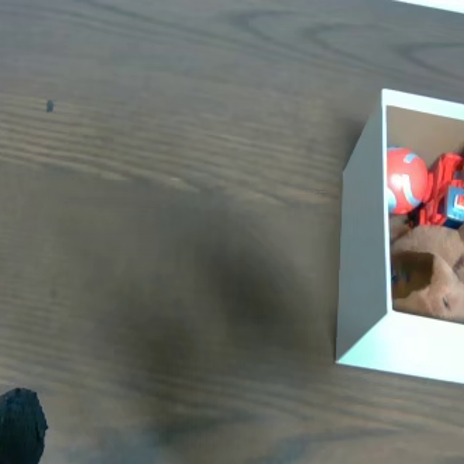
In the pointing direction, the distance still to close between the jaws and the brown plush toy @ (447, 259) is 0.199 metres.
The side-to-side move that centers the gripper on the brown plush toy @ (447, 259) is 0.130 metres to the right.
